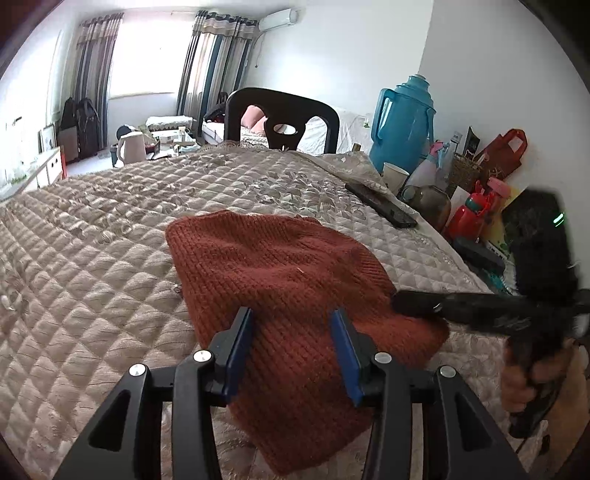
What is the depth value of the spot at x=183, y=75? Approx. 2603 mm
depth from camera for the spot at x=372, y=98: Approx. 1726 mm
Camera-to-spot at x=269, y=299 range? Approx. 129 mm
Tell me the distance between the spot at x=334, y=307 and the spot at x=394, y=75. Approx. 2327 mm
